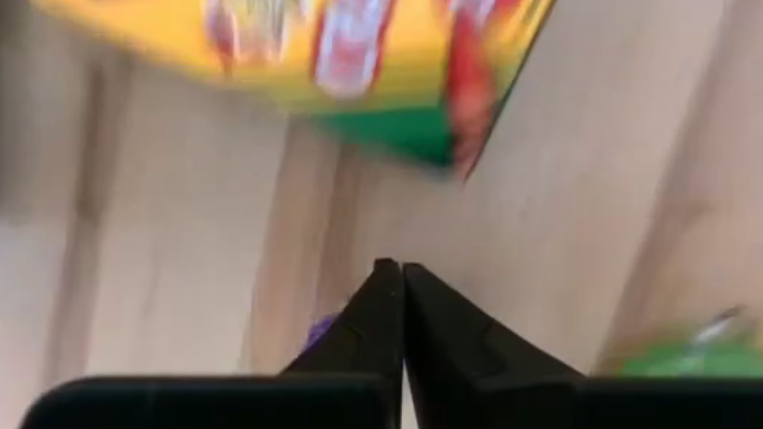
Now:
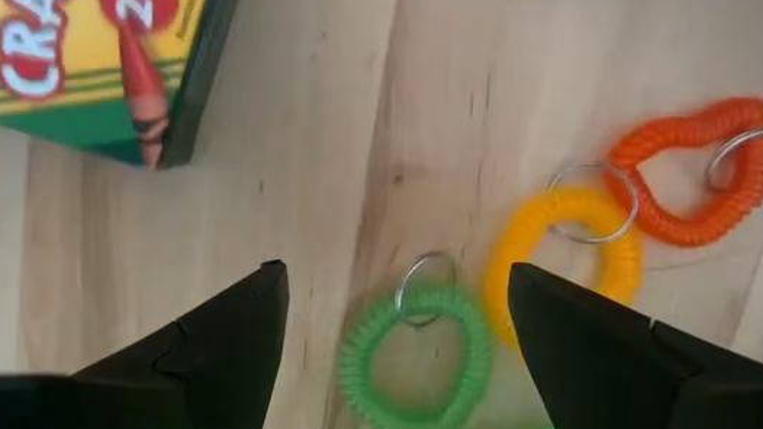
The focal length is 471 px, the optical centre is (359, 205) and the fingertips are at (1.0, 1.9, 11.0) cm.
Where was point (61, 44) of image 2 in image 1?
[384, 32]
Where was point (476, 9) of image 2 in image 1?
out of view
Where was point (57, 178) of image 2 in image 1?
[311, 168]
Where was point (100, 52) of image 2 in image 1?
[426, 42]
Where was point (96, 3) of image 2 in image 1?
out of view
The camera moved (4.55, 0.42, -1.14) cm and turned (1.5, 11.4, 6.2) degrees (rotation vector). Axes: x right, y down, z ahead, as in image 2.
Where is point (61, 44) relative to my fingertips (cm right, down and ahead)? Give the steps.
Match in image 1: (384, 32)
Lens distortion: small
Without the rotation = (384, 32) rotated by (-1.5, -11.4, -6.2) degrees = (272, 47)
Disparity in x = 272 - 61 = 211 px
Pixels from centre = 272 - 359 = -87 px
Depth = (focal length * move right - pixels from centre * move ahead) / disparity = (471 * 4.55 - (-87) * (-1.14)) / 211 = (2143.05 - 99.18) / 211 = 2043.87 / 211 = 9.7 cm
Right of the camera = (x - centre x) * depth / focal length = (61 - 359) * 9.7 / 471 = -6.1 cm
Down from the camera = (y - centre y) * depth / focal length = (44 - 205) * 9.7 / 471 = -3.3 cm
From the fingertips = (right, down, depth) - fingertips = (-6.1, -3.3, 9.7) - (1.0, 1.9, 11.0) = (-7.1, -5.2, -1.3) cm
Between the fingers? no
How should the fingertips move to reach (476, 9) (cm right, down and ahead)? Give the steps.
Match in image 1: out of view, so can't triangulate
Estimated depth ≈ 13.1 cm
Right of the camera = (x - centre x) * depth / focal length = (476 - 359) * 13.1 / 471 = 3.3 cm
Down from the camera = (y - centre y) * depth / focal length = (9 - 205) * 13.1 / 471 = -5.5 cm
From the fingertips = (right, down, depth) - fingertips = (3.3, -5.5, 13.1) - (1.0, 1.9, 11.0) = (2.3, -7.4, 2.1) cm
Between the fingers? no
